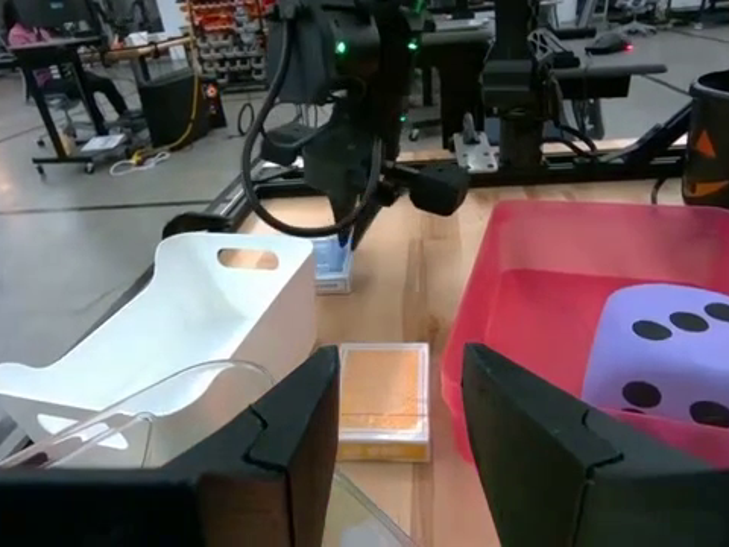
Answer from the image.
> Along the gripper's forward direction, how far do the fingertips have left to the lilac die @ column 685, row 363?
4.1 in
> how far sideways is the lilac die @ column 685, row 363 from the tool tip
Right 5.6 in
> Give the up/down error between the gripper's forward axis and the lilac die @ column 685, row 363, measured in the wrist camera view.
Down 2.4 in
